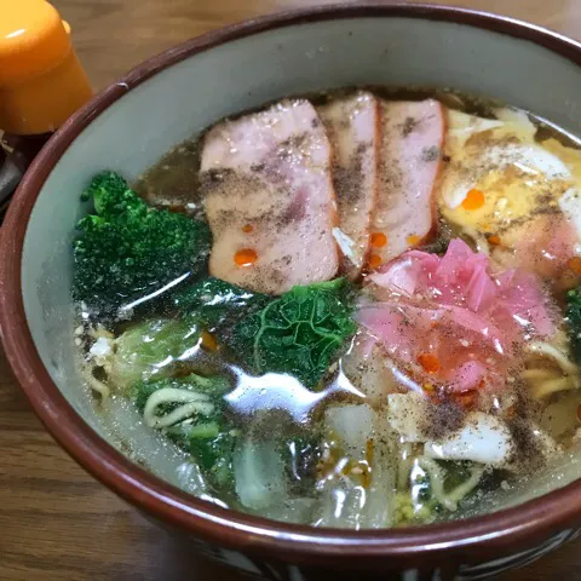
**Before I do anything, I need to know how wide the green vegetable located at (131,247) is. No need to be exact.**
Around 36 mm

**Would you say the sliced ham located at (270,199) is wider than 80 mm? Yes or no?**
No

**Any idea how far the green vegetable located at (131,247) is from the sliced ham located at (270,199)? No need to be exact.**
Around 43 mm

